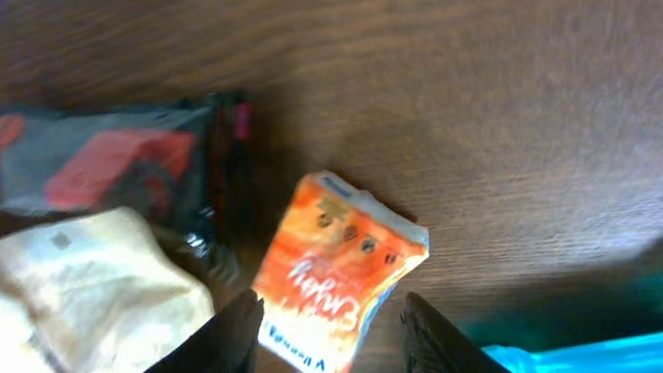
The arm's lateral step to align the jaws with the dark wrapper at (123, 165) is 3.5 in left.
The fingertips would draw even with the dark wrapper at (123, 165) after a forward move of 2.4 in.
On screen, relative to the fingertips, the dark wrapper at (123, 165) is higher.
